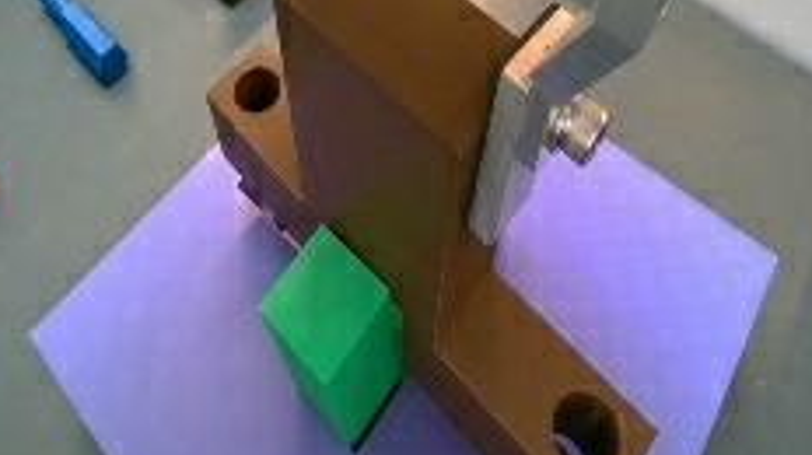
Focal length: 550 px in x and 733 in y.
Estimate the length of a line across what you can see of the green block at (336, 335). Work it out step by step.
Physical span ≈ 5.6 cm
Edge pixels: (280, 278), (391, 390)
Span in pixels = √((391 − 280)² + (390 − 278)²) = 158 px
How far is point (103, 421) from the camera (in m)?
0.213
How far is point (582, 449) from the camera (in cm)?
19.5
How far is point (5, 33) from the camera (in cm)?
40.3
